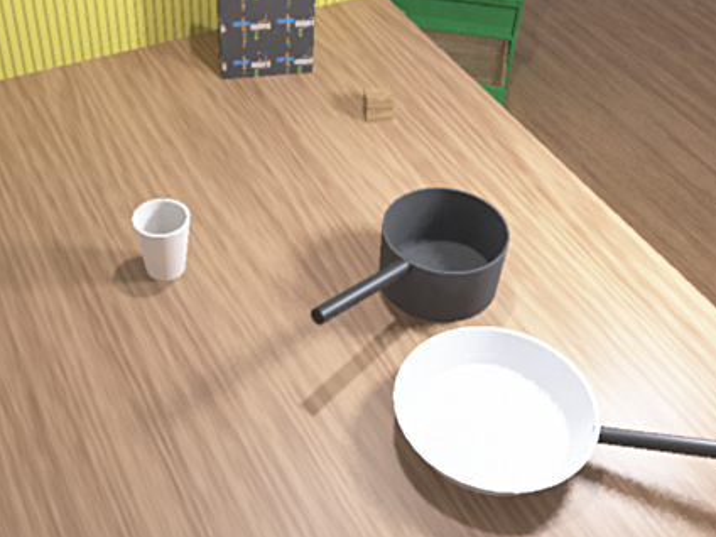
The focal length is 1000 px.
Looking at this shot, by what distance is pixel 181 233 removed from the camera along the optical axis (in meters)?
1.312

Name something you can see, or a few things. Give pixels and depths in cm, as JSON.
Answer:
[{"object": "pot", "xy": [434, 244], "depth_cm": 144.9}, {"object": "pan", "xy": [514, 414], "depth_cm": 124.2}, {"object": "block", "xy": [377, 105], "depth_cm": 162.9}, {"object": "box", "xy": [265, 12], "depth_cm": 164.1}]

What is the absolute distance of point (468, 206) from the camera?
140.6 centimetres

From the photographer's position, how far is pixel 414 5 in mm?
2778

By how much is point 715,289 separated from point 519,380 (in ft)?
4.445

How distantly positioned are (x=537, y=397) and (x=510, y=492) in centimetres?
17.4

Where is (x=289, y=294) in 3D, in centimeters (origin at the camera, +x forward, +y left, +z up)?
(136.4, 9.3, -3.6)

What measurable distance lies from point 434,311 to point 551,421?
20.7cm

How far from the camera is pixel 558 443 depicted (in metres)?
1.216

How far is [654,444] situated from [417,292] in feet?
1.123

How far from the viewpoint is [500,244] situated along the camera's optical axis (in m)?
1.376

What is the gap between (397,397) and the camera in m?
1.198

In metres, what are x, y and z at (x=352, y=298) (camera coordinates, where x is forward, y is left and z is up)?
(1.212, 0.007, -0.035)

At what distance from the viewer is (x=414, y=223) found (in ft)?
4.694

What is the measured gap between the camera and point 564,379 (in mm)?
1254
